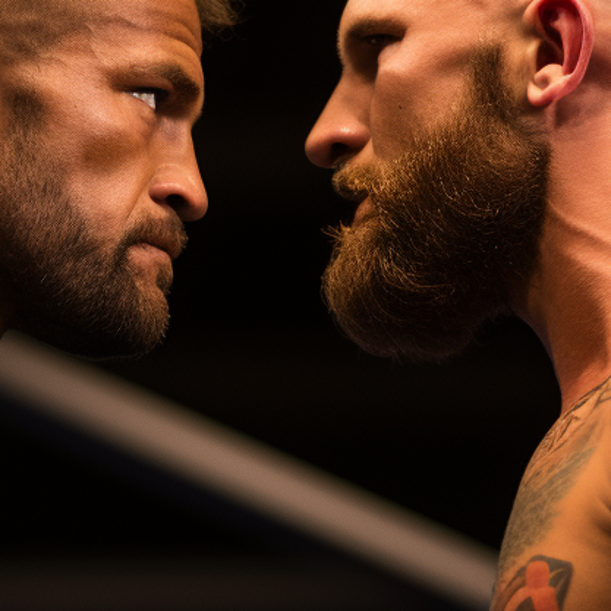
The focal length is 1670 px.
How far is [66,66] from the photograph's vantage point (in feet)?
6.70

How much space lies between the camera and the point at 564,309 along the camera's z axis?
2097 mm

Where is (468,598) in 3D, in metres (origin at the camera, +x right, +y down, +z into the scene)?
(0.46, 0.84, 4.77)

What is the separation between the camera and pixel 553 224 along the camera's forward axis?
2.11m

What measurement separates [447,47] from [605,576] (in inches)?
30.8

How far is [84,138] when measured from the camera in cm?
205

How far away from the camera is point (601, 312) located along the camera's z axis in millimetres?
2032

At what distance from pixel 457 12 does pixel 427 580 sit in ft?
9.12

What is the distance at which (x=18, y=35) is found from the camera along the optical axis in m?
2.03

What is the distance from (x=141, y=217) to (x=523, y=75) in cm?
52

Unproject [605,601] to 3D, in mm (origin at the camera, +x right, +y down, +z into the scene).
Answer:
(309, 305, 1732)

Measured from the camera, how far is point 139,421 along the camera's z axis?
15.1ft

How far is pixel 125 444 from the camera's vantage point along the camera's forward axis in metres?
4.58

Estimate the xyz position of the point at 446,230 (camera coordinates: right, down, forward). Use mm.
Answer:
(182, -97, 2167)

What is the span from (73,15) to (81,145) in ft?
0.54

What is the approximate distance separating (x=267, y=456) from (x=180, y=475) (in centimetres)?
26

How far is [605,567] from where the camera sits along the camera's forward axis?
174cm
